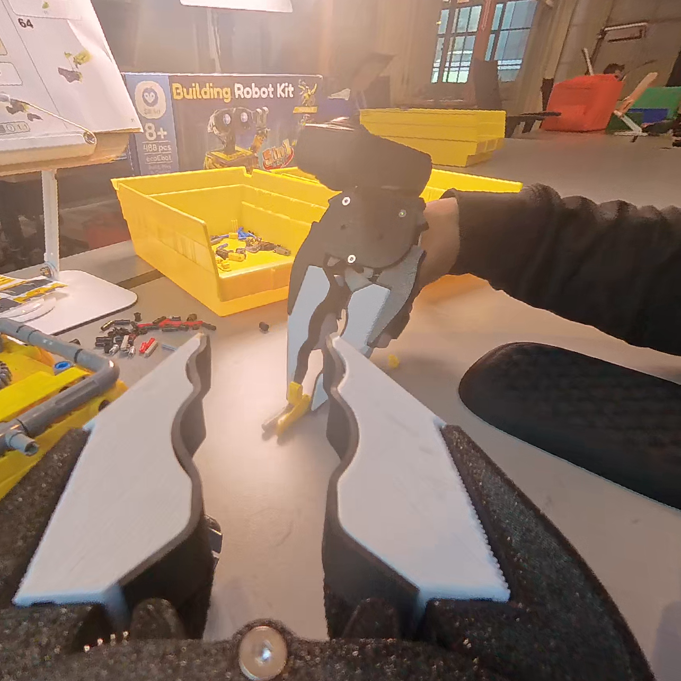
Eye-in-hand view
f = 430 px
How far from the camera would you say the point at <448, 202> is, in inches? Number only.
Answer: 13.7
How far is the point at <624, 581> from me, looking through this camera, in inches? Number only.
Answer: 8.9
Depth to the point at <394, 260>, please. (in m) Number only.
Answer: 0.302
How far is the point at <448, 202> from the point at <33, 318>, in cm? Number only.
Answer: 40.9
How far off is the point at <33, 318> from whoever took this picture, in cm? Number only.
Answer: 40.4
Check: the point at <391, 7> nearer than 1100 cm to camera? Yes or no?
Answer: Yes.
